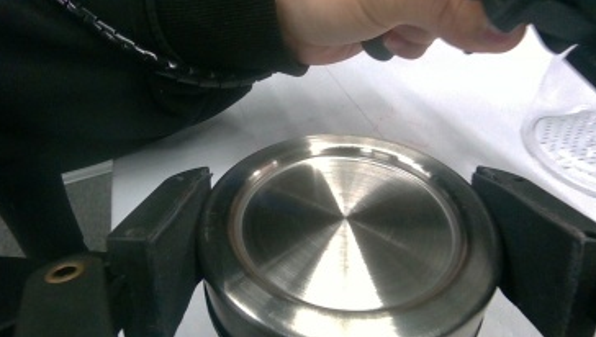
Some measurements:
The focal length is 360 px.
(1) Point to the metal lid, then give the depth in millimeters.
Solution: (347,234), 77 mm
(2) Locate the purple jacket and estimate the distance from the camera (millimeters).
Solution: I don't see the purple jacket anywhere in the frame.
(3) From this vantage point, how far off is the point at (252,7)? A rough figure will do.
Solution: Approximately 187 mm.
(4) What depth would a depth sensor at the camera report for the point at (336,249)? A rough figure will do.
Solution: Somewhere near 74 mm.
